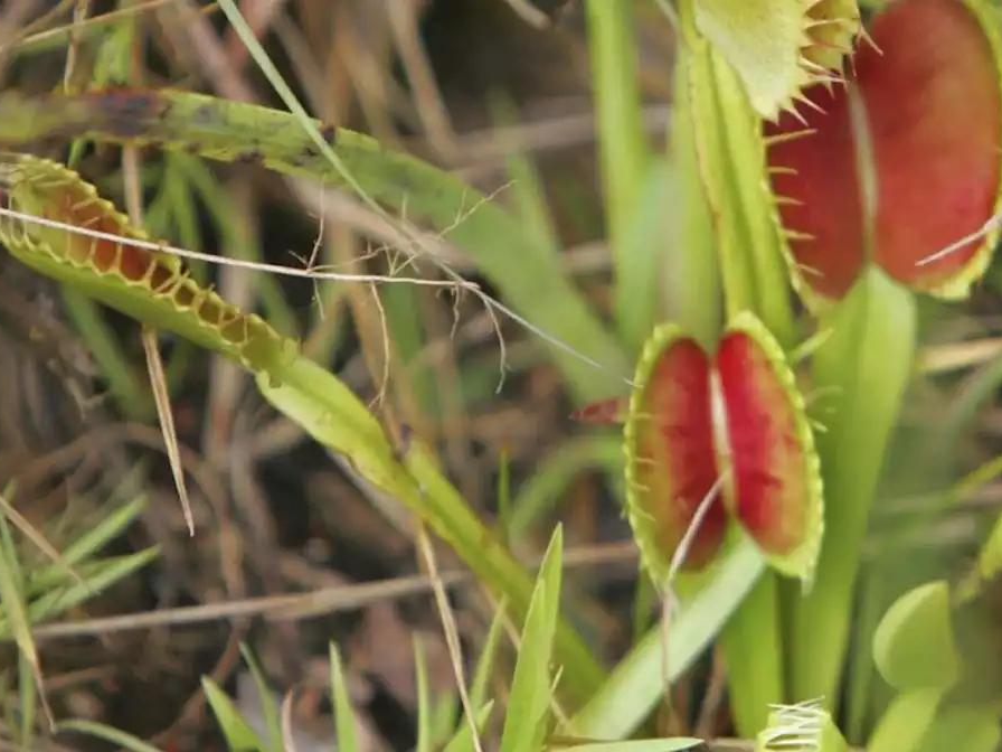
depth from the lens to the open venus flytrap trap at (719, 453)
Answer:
5.6 inches
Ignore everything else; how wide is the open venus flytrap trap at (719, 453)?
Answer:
0.7 inches
